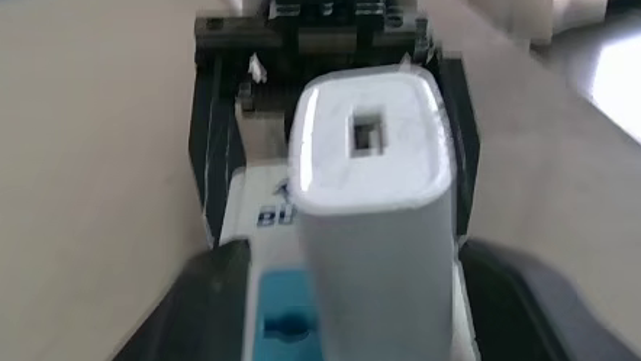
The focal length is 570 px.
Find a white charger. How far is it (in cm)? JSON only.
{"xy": [371, 237], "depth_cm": 8.4}
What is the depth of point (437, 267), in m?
0.088
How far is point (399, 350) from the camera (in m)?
0.095
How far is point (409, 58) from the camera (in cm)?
19.7
